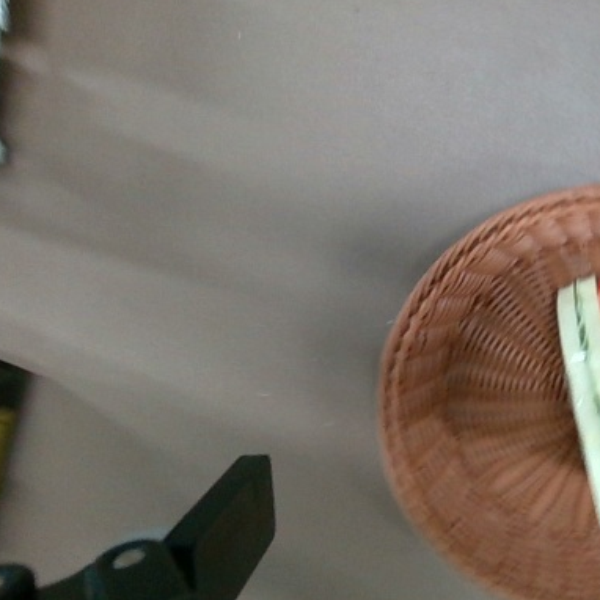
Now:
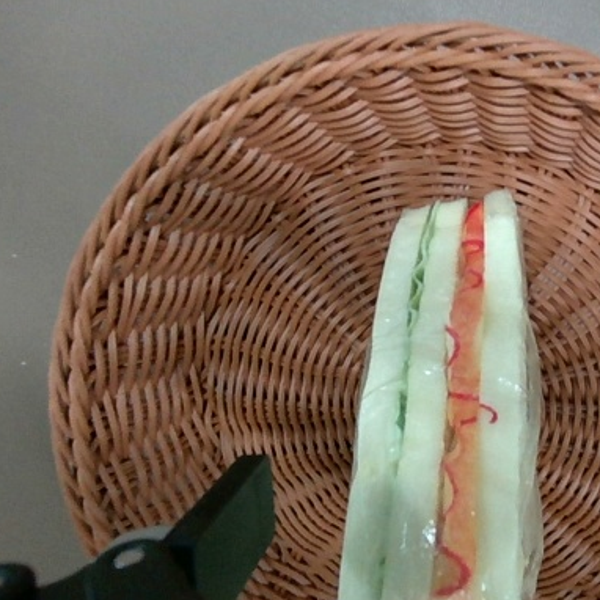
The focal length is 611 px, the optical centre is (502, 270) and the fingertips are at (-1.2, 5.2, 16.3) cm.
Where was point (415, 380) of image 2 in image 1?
out of view
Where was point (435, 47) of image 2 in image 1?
[570, 204]
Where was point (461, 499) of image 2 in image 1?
out of view
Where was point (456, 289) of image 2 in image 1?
out of view
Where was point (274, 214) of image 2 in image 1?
[475, 305]
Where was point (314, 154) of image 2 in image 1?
[498, 268]
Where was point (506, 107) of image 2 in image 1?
out of view
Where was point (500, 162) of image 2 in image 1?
out of view
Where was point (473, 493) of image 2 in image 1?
out of view
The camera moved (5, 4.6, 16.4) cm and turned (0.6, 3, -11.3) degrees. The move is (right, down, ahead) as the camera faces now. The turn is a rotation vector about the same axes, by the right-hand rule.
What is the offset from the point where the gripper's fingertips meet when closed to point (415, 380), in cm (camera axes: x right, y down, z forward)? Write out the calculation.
Same point in image 1: out of view, so can't triangulate
Depth by eye ≈ 18.8 cm
Right of the camera = (x − centre x) × depth / focal length = (415 − 502) × 18.8 / 611 = -2.7 cm
Down from the camera = (y − centre y) × depth / focal length = (380 − 270) × 18.8 / 611 = 3.4 cm
Offset = (right, down, depth) − fingertips = (-2.7, 3.4, 18.8) − (-1.2, 5.2, 16.3) = (-1.5, -1.8, 2.5) cm
If I closed now, would that point be between the fingertips? no
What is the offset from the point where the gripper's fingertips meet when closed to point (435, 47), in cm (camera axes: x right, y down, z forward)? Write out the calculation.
Same point in image 1: (570, 204)
Lens distortion: small
Corrected for the turn = (570, 204) rotated by (-0.6, -3, 11.3) degrees = (549, 222)
Shift in y = 222 − 47 = 175 px
Pixels from centre = 222 − 270 = -48 px
Depth = (focal length × move down − pixels from centre × move ahead) / shift = (611 × 4.6 − (-48) × 16.4) / 175 = (2810.6 − (-787.2)) / 175 = 3597.8 / 175 = 20.6 cm
Right of the camera = (x − centre x) × depth / focal length = (435 − 502) × 20.6 / 611 = -2.3 cm
Down from the camera = (y − centre y) × depth / focal length = (47 − 270) × 20.6 / 611 = -7.5 cm
Offset = (right, down, depth) − fingertips = (-2.3, -7.5, 20.6) − (-1.2, 5.2, 16.3) = (-1.1, -12.7, 4.3) cm
If I closed now, would that point be between the fingertips? no
